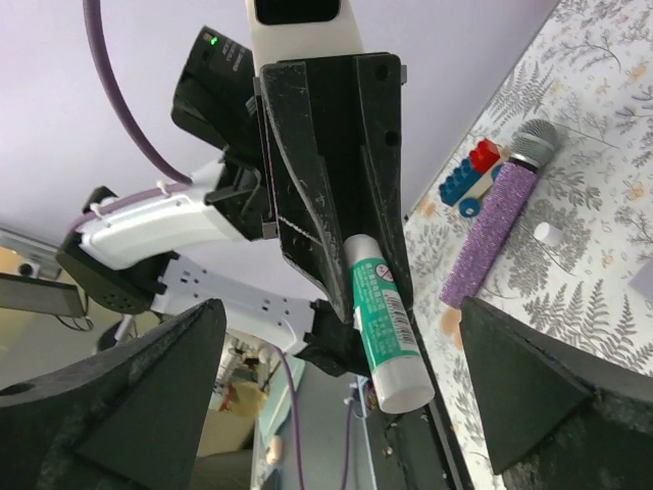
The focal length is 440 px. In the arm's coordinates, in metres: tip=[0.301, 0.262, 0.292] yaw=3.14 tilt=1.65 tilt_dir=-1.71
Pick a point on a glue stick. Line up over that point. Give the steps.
Glue stick: at (401, 380)
Where the gripper would land: (400, 327)
Offset right in the picture ≈ -0.005 m
Offset up in the picture ≈ -0.018 m
Picture right, in the arm's axes = (cos(yaw), sin(yaw)) = (cos(3.14), sin(3.14)) = (-1.000, 0.002)
Picture up, in the arm's axes = (-sin(yaw), cos(yaw)) = (-0.002, -1.000)
Move = offset right · picture right + offset up · picture up = -0.005 · (-1.000, 0.002) + (-0.018) · (-0.002, -1.000) = (0.005, 0.018) m
Goal = tip + move = (0.301, 0.262) + (0.005, 0.018) = (0.306, 0.280) m
Distance to move = √(0.005² + 0.018²) = 0.019 m
Already lined up (within 0.02 m)? 0.019 < 0.02, so yes
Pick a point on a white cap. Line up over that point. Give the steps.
White cap: at (548, 234)
Where the gripper would land: (400, 327)
Offset right in the picture ≈ -0.043 m (measured in the arm's xy plane; from this camera angle, the point appears right of the landing spot)
Offset up in the picture ≈ 0.247 m
Picture right, in the arm's axes = (cos(yaw), sin(yaw)) = (cos(3.14), sin(3.14)) = (-1.000, 0.002)
Picture up, in the arm's axes = (-sin(yaw), cos(yaw)) = (-0.002, -1.000)
Move = offset right · picture right + offset up · picture up = -0.043 · (-1.000, 0.002) + 0.247 · (-0.002, -1.000) = (0.043, -0.247) m
Goal = tip + move = (0.301, 0.262) + (0.043, -0.247) = (0.344, 0.015) m
Distance to move = √(0.043² + (-0.247)²) = 0.251 m
Already lined up (within 0.02 m)? 0.251 ≥ 0.02, so no
